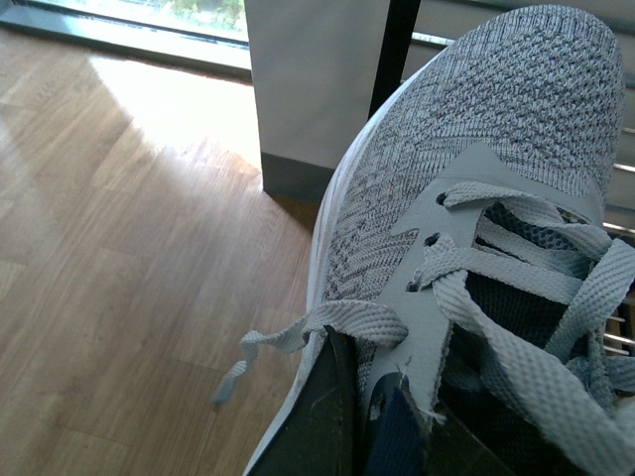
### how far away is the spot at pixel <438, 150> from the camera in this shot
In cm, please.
12.0

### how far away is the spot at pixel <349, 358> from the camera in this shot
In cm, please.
7.8

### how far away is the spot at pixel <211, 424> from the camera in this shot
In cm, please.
55.9

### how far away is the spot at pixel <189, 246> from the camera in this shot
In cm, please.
70.9

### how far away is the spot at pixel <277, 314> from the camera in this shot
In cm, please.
64.6

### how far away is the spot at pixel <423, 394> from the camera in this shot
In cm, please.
6.7

